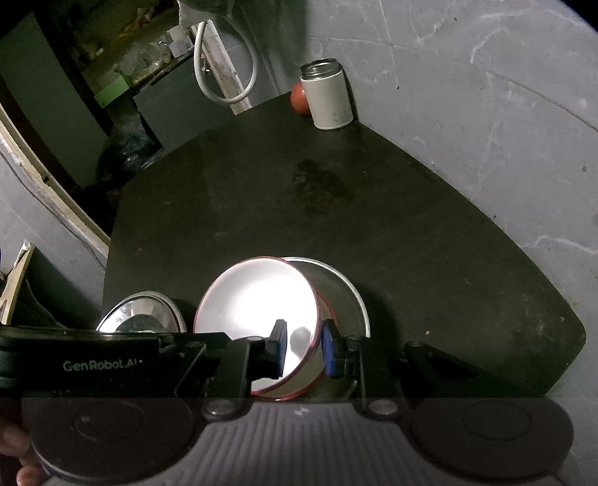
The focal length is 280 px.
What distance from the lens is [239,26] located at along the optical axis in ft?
1.617

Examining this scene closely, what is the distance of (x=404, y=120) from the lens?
295 millimetres

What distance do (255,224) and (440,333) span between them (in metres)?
0.231

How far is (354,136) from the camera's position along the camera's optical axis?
0.375 metres

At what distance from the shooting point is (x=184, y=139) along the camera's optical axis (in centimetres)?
107.7

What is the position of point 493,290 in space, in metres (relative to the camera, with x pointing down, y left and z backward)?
(0.027, -0.162, -0.194)

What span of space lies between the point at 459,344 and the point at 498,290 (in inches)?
2.40

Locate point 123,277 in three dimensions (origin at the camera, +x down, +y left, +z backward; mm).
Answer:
(28, 268, -348)

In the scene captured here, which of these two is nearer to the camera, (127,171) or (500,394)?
(500,394)

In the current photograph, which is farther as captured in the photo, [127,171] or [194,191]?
[127,171]

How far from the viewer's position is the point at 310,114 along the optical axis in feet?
1.458

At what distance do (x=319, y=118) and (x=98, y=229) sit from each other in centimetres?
95.3

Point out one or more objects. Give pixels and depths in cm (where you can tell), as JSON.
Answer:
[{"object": "shallow grey metal dish", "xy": [344, 292]}, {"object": "dark counter", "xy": [336, 209], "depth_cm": 29.8}]

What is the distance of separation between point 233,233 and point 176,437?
296 millimetres

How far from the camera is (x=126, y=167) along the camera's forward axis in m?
1.406

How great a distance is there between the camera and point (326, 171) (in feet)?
1.118

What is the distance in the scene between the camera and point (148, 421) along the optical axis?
0.044 m
